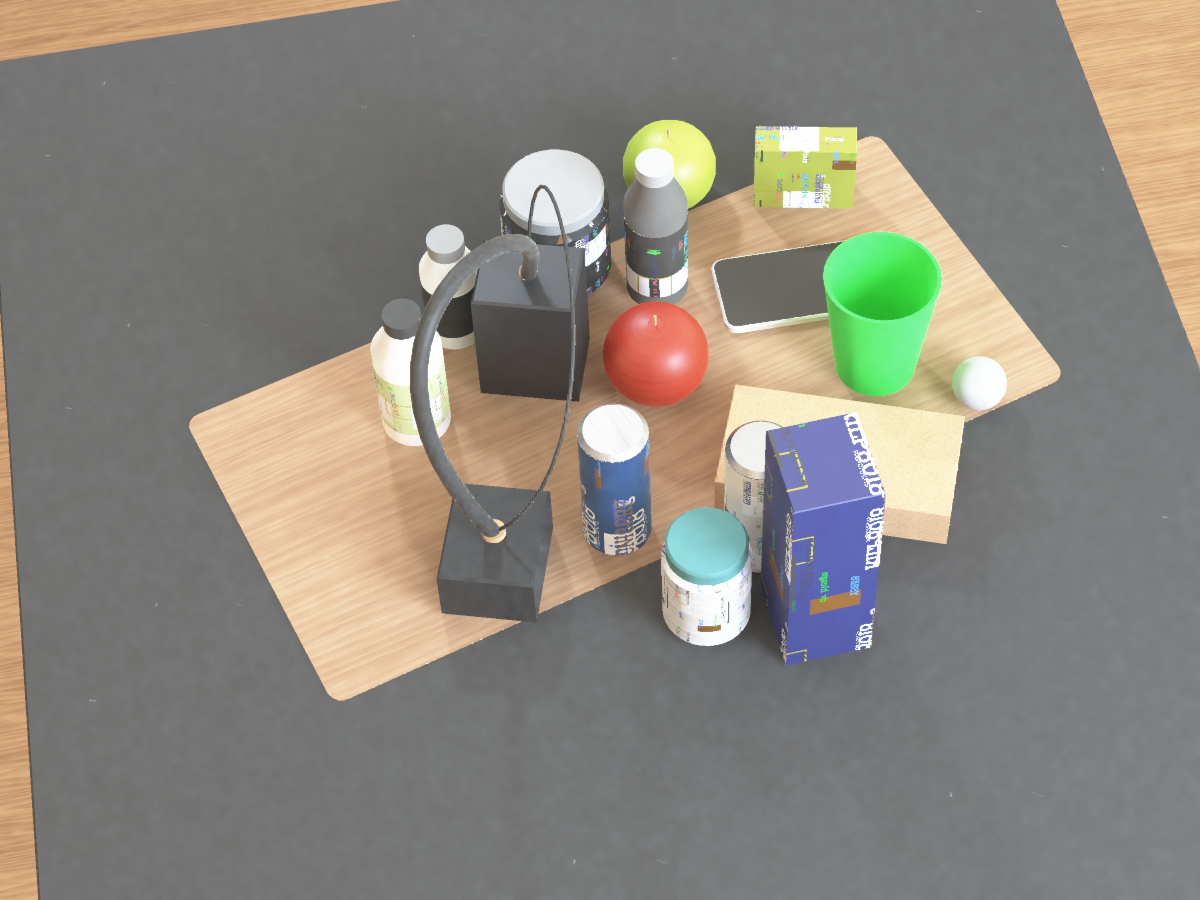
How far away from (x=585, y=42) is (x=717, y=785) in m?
0.753

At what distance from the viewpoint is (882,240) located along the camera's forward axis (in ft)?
6.906

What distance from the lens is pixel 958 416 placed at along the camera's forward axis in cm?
208.6

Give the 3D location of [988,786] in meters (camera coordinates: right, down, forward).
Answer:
(0.282, 0.244, 1.944)

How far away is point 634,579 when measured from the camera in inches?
80.97

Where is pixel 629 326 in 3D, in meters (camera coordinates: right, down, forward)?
(0.023, -0.097, 2.104)

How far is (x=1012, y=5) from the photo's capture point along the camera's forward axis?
2396 millimetres

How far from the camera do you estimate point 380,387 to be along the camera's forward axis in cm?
208.9

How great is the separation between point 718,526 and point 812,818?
222 mm

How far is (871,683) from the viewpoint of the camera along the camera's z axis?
78.63 inches

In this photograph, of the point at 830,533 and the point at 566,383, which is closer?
the point at 830,533

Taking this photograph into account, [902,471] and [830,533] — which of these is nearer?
[830,533]

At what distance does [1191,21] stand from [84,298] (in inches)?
75.16

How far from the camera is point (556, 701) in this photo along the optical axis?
199.7 cm

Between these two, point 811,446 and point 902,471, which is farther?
point 902,471

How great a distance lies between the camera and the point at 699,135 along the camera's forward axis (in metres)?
2.232

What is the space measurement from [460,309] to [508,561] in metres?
0.247
